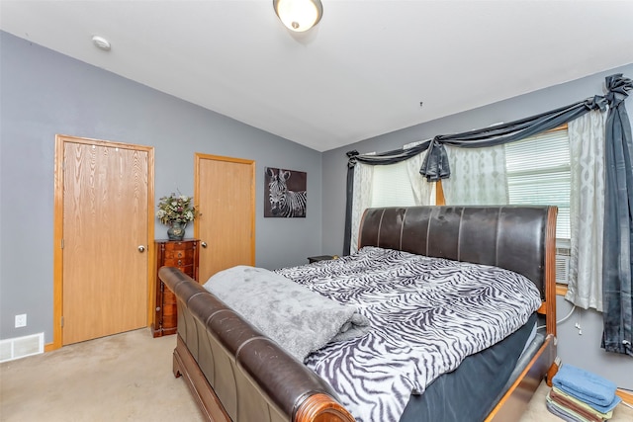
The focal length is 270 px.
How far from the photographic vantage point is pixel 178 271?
192 centimetres

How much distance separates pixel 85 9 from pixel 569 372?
4.50 metres

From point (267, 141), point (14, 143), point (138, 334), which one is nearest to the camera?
point (14, 143)

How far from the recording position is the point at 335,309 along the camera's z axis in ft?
3.74

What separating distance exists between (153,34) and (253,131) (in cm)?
176

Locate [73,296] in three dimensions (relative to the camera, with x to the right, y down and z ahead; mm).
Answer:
(-2451, 869, 2705)

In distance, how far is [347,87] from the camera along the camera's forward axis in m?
2.61

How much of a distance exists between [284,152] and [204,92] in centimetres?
144

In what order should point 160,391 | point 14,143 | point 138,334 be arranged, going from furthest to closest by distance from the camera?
point 138,334, point 14,143, point 160,391

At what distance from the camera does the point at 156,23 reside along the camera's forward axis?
6.88ft

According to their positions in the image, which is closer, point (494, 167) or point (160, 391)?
point (160, 391)

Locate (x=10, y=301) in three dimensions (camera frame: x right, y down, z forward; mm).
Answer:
(-2782, 827, 2436)

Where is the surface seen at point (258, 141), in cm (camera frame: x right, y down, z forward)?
(-85, -102, 394)

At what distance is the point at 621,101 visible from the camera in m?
1.87

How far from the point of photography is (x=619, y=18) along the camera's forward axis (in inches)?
61.7

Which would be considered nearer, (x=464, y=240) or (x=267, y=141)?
(x=464, y=240)

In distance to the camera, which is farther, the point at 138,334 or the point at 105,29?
the point at 138,334

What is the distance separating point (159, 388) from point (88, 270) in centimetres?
159

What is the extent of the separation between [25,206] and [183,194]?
1.35 meters

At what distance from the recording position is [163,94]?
10.5 feet

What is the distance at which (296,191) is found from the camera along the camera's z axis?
4301 mm

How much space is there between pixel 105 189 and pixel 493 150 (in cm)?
396

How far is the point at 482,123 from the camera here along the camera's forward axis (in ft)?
8.71
